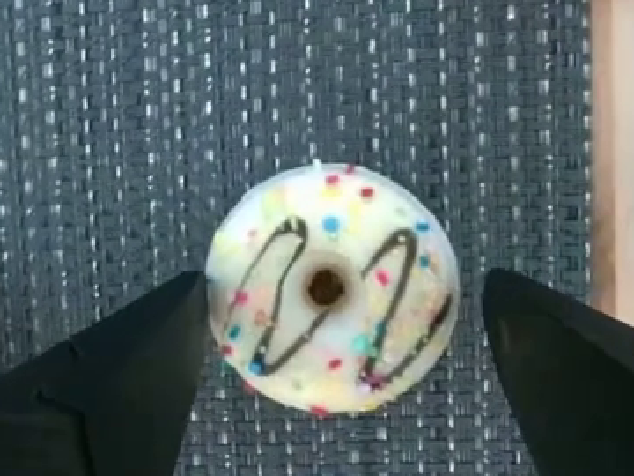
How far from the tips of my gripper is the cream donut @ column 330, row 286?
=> About 8 mm straight-line.
